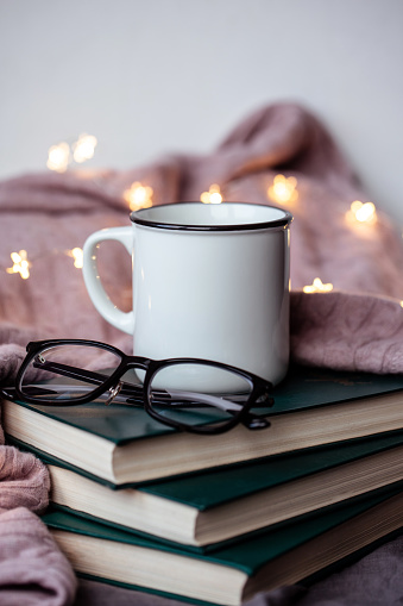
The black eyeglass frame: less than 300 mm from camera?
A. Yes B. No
B. No
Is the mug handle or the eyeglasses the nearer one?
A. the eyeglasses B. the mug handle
A. the eyeglasses
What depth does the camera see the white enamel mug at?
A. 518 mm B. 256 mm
A. 518 mm
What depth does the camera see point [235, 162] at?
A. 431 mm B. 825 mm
B. 825 mm
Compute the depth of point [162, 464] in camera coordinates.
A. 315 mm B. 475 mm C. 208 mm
B. 475 mm
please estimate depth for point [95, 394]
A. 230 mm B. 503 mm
B. 503 mm
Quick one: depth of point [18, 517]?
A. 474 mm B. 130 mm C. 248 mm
A. 474 mm
